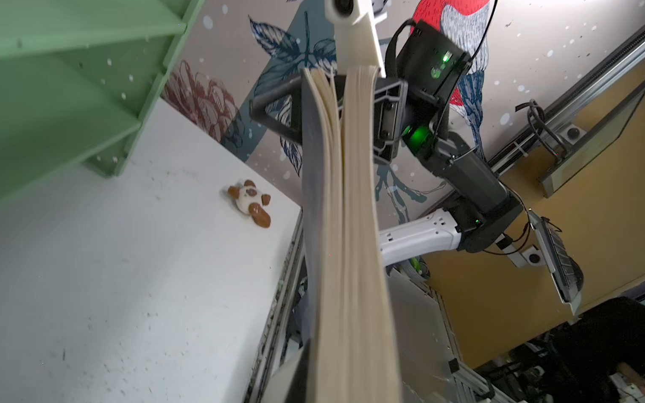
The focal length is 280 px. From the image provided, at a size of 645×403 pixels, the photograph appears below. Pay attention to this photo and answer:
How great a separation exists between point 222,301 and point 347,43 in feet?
1.32

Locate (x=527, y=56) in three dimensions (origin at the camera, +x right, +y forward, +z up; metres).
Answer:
(0.453, 0.602, 0.301)

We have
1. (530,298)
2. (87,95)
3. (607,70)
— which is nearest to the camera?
(87,95)

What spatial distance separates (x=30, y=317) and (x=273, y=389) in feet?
0.92

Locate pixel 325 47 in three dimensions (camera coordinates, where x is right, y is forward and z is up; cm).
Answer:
(0.6, 63.6, 32.8)

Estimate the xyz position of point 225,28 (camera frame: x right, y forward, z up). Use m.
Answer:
(-0.221, 0.648, 0.371)

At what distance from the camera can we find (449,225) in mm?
507

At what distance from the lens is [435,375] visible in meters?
0.70

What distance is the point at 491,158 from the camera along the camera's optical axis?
2.400ft

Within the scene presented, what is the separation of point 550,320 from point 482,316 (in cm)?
24.0

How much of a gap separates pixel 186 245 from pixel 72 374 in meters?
0.21

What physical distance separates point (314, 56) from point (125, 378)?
2.037ft

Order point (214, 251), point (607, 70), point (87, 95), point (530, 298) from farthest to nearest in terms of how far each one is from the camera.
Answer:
point (530, 298)
point (607, 70)
point (214, 251)
point (87, 95)

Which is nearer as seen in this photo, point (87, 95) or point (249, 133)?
point (87, 95)

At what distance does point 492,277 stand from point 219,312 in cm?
91.4

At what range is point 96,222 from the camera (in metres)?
0.42

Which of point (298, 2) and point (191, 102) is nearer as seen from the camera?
point (298, 2)

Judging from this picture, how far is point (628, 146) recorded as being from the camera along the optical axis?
720mm

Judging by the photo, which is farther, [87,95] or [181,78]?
[181,78]

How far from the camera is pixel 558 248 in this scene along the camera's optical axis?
1.929 ft

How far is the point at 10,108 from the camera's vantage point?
305 millimetres

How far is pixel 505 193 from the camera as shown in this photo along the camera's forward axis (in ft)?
1.45

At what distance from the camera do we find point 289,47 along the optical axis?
646mm
